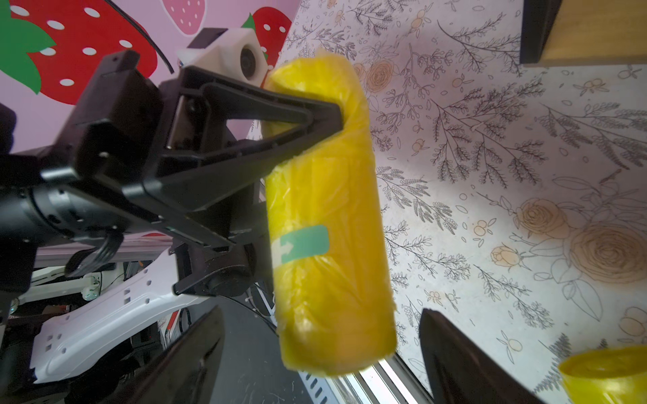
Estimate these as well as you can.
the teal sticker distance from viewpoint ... 0.10 m.
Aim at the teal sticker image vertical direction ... Up.
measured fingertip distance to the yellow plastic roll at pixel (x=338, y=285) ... 0.02 m.
